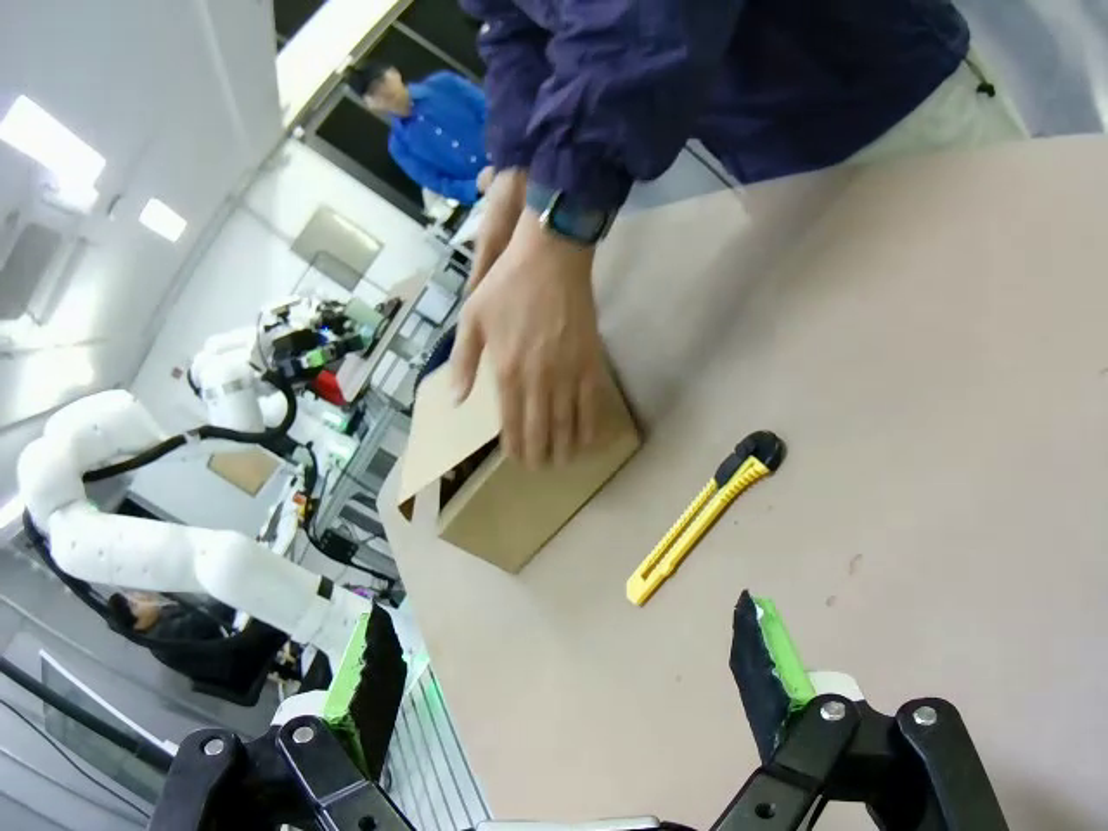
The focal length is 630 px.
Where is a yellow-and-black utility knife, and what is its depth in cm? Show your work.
Pixel: (702, 516)
Edges: (625, 591), (777, 436)
Span in the image = √((777 − 625)² + (591 − 436)²) = 217 px
True span ≈ 14.8 cm
Depth = focal length × true span ÷ span in the image = 630 × 14.8 ÷ 217 = 43.0 cm
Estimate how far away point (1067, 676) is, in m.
0.17
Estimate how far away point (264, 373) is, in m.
1.00
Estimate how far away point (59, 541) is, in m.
0.80
